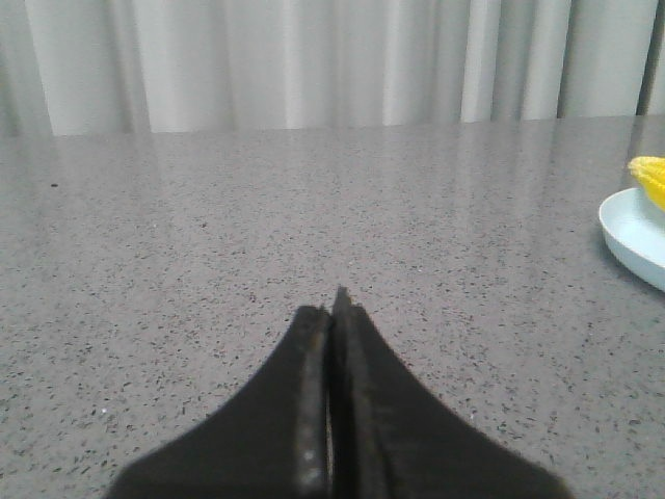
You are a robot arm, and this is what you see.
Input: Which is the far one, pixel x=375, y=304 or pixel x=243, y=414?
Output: pixel x=375, y=304
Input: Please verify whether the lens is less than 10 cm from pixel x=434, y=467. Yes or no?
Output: yes
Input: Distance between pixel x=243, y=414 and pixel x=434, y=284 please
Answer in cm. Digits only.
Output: 23.9
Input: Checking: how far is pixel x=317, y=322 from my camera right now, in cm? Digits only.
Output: 10.8
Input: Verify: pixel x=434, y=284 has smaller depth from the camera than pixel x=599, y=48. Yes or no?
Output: yes
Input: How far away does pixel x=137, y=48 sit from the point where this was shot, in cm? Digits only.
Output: 64.8
